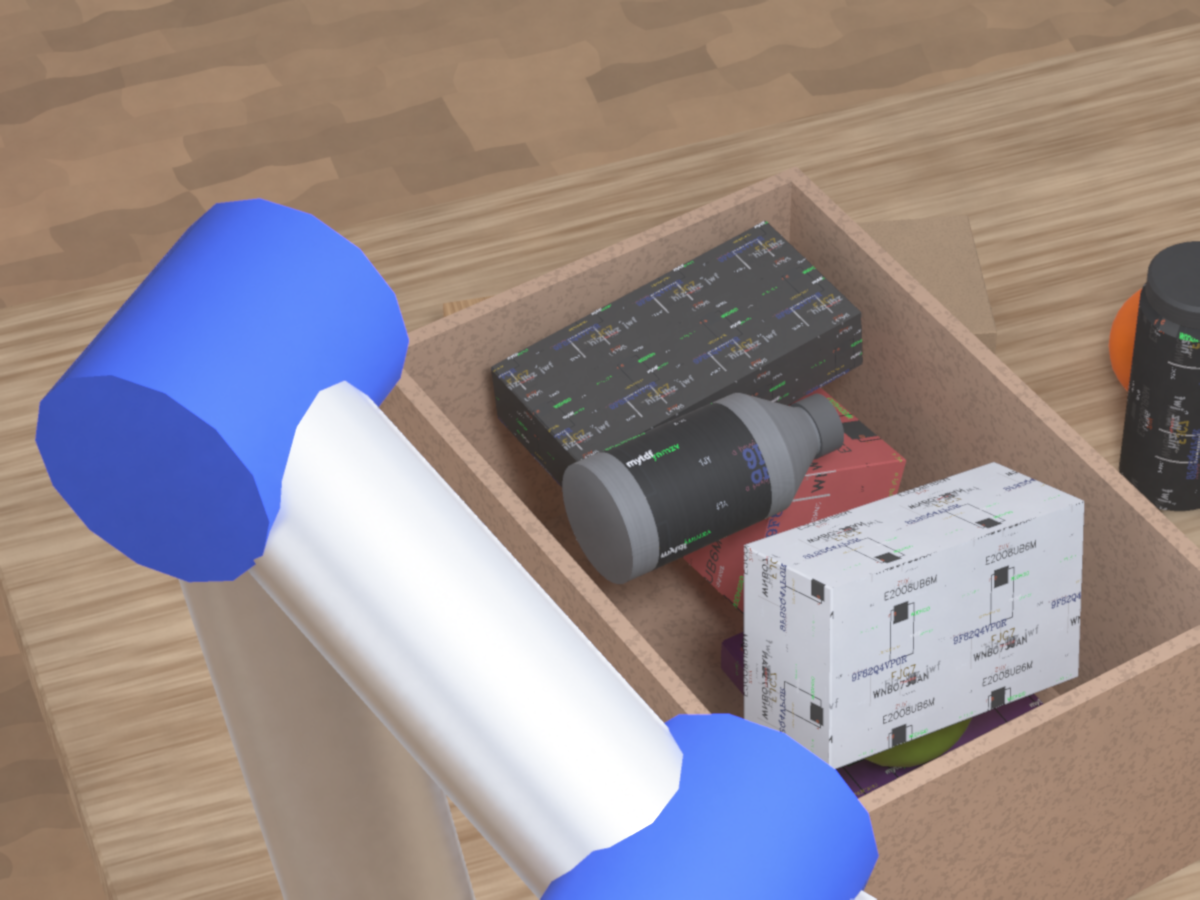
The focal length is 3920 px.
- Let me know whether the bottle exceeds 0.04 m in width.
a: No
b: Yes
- b
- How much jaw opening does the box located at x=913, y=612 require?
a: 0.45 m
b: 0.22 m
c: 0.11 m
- c
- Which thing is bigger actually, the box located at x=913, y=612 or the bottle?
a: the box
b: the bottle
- a
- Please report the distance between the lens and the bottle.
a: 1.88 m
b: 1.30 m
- a
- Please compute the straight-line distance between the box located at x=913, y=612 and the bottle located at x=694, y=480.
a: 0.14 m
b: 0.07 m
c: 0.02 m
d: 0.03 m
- a
